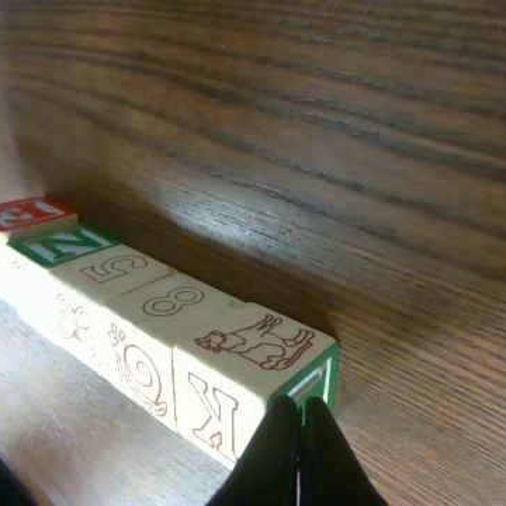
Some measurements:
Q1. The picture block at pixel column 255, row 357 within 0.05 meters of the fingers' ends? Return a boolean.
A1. true

